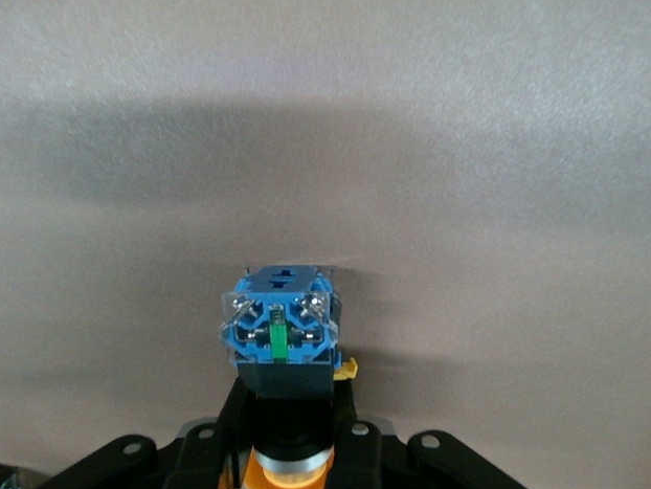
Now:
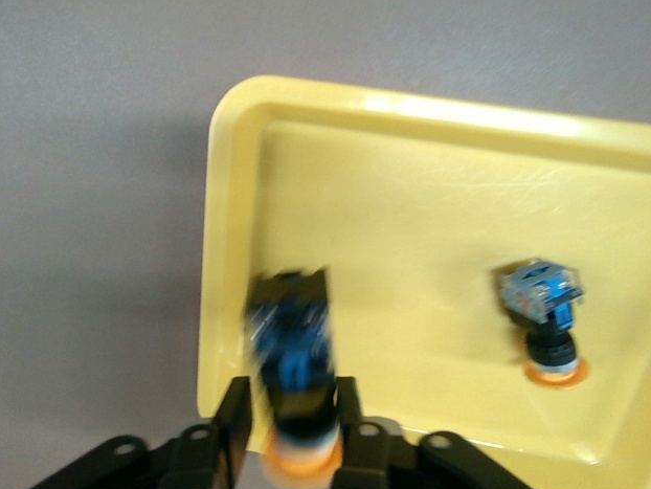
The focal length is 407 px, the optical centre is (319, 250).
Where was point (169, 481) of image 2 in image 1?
on the gripper
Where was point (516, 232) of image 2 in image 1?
out of view
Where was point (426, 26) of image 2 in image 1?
out of view
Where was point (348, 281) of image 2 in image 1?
out of view
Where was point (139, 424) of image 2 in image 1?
out of view
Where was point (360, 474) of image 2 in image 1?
on the gripper
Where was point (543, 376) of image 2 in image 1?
out of view
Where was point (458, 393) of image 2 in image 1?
out of view
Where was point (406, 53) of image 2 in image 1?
out of view
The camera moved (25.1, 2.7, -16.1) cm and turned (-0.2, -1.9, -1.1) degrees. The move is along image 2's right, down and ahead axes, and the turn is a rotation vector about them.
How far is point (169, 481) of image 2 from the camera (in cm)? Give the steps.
In image 1: it moves with the camera, so can't triangulate
Depth ≈ 9.0 cm
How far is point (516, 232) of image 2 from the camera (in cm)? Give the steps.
In image 1: out of view, so can't triangulate
Depth ≈ 26.0 cm
